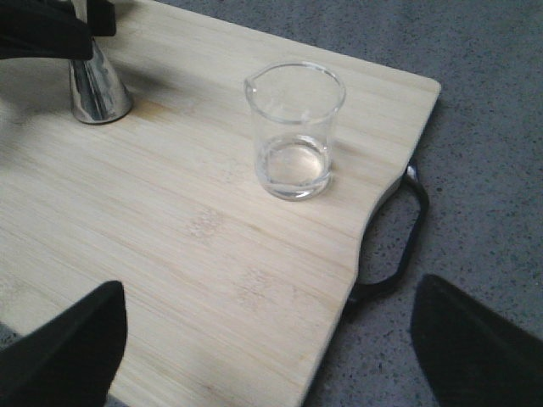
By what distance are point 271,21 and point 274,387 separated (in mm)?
328

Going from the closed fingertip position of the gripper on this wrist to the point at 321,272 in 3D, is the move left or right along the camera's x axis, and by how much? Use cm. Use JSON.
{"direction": "right", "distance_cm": 2.3}

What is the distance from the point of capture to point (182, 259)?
210mm

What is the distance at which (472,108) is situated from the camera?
0.31m

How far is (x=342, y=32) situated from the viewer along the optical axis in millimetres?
382

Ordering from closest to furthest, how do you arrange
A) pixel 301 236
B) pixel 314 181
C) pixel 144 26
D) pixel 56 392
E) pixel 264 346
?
1. pixel 56 392
2. pixel 264 346
3. pixel 301 236
4. pixel 314 181
5. pixel 144 26

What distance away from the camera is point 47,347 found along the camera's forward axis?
80mm

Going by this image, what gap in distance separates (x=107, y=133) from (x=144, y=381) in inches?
6.37

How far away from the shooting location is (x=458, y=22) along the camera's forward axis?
39.3 cm

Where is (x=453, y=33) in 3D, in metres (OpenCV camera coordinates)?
(0.162, -0.146, 0.381)

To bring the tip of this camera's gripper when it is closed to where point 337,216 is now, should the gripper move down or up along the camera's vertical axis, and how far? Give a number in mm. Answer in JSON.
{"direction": "up", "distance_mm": 20}

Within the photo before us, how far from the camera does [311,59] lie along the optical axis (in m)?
0.32

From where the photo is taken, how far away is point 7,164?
0.25m

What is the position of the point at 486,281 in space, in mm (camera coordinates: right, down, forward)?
(113, 46, 223)

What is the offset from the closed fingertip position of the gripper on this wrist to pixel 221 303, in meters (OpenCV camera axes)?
(-0.026, 0.019, 0.078)

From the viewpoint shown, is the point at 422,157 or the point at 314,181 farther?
the point at 422,157

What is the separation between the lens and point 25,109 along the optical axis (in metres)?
0.28

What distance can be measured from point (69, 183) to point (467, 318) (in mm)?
224

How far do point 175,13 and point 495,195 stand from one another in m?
0.29

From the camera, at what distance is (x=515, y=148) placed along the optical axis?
0.29 m

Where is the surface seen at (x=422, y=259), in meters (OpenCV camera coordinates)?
(0.082, 0.036, 0.231)

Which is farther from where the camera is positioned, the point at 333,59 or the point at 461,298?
the point at 333,59

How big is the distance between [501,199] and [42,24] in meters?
0.28

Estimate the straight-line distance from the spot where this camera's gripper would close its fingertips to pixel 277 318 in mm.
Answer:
78

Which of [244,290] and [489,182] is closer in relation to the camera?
[244,290]

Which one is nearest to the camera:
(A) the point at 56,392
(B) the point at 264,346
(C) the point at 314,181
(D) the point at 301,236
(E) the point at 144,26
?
(A) the point at 56,392

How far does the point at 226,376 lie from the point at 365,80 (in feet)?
0.74
